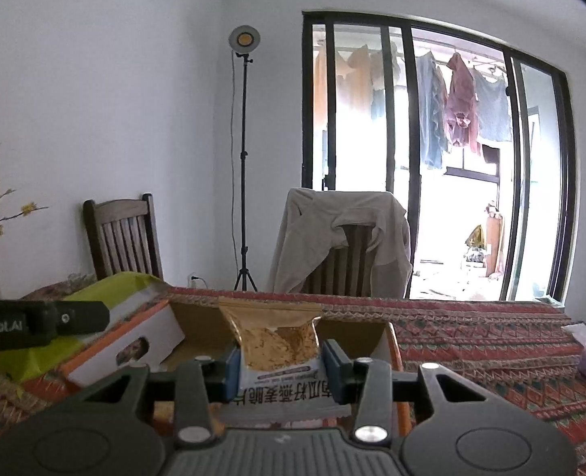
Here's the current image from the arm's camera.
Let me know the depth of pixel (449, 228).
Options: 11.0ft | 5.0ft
11.0ft
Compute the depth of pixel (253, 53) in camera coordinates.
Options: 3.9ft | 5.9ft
5.9ft
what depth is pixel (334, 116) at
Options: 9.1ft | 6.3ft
6.3ft
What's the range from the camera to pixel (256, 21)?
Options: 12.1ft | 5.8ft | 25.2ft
5.8ft
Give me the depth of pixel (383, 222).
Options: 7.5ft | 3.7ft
3.7ft
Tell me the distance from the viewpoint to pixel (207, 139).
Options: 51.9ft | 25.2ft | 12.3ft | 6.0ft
6.0ft
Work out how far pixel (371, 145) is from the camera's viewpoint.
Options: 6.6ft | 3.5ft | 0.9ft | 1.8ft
6.6ft
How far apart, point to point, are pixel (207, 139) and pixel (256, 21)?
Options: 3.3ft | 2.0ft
3.3ft
